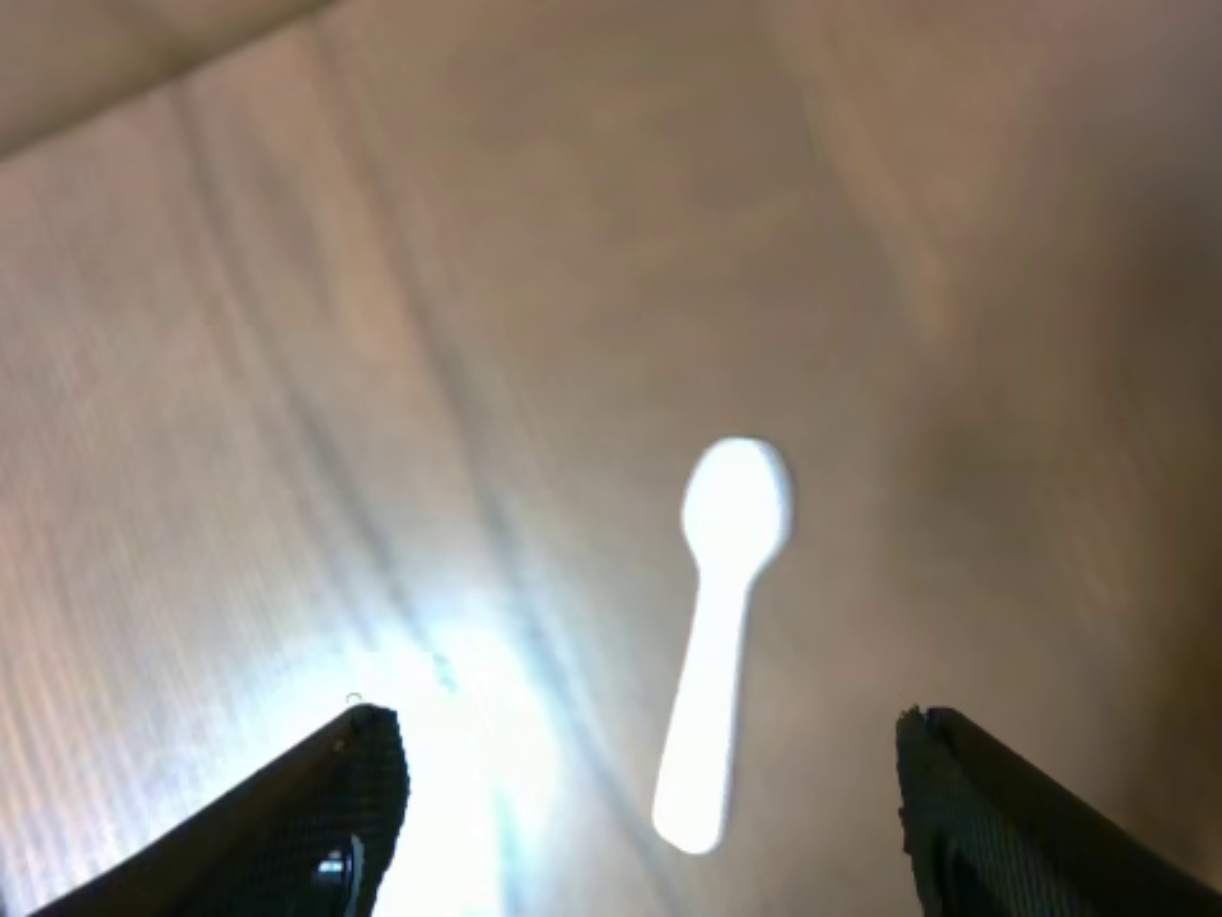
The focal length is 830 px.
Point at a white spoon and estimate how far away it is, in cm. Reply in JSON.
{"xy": [734, 508], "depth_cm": 32.4}
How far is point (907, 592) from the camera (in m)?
0.316
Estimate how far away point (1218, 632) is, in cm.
30.5
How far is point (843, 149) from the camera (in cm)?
33.1
